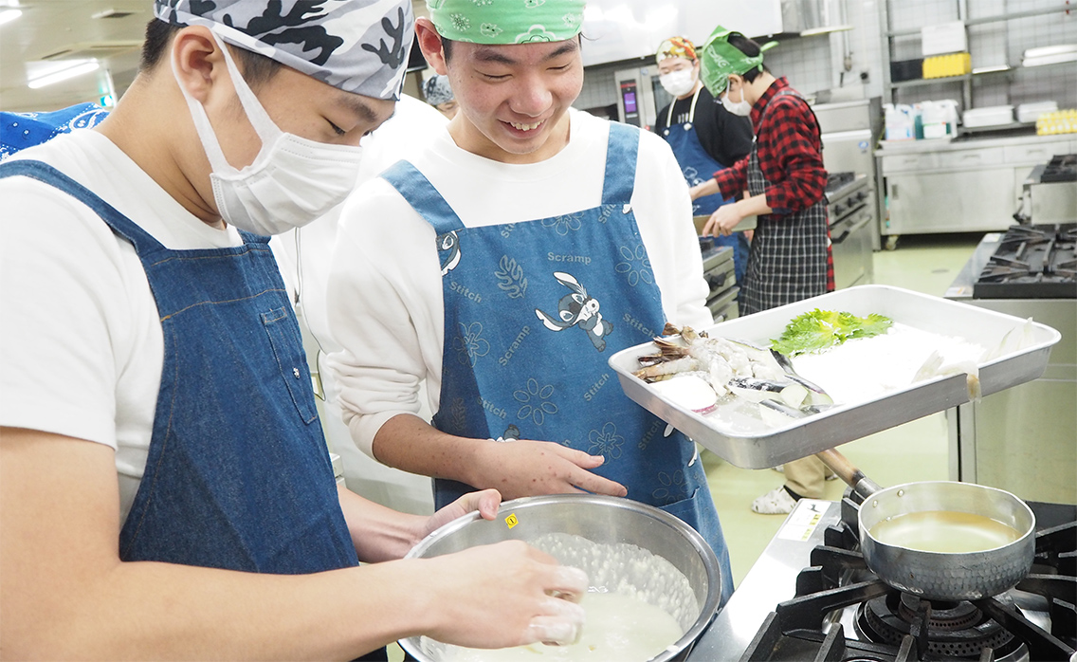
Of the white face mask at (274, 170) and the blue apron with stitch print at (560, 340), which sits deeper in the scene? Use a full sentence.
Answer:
Between the white face mask at (274, 170) and the blue apron with stitch print at (560, 340), the one lying at greater depth is the blue apron with stitch print.
